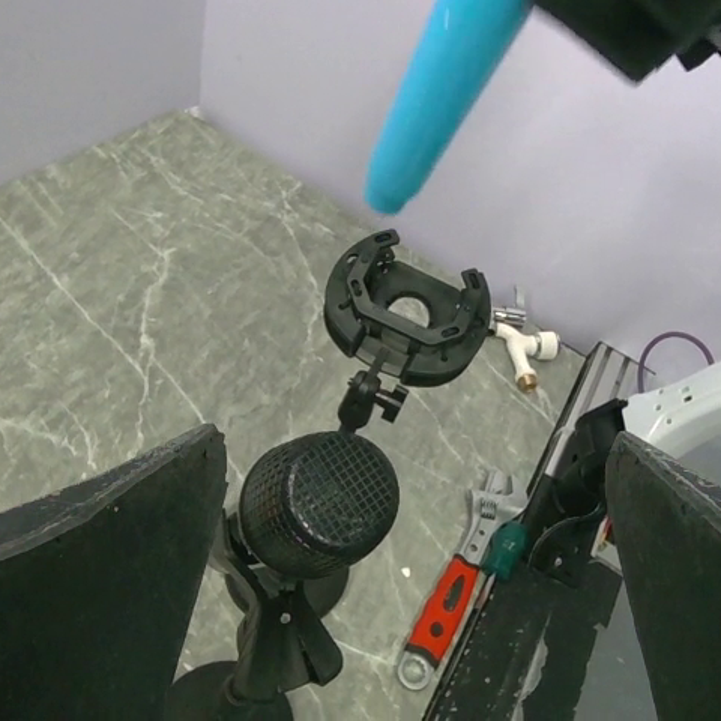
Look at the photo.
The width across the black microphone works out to five centimetres.
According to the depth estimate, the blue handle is twenty-seven centimetres from the camera.
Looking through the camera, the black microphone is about eighteen centimetres away.
